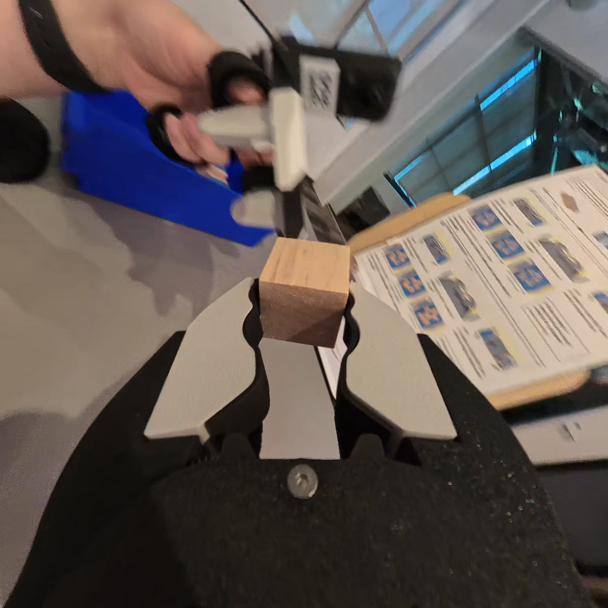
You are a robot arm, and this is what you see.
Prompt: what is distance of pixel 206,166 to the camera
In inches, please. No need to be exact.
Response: 9

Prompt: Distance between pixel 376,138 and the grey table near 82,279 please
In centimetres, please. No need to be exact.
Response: 353

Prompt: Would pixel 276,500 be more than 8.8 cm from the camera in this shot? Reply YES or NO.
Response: NO

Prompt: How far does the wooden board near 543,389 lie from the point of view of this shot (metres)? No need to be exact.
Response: 0.33

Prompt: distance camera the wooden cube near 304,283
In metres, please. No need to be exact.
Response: 0.11

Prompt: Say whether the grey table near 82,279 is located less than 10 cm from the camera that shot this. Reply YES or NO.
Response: NO

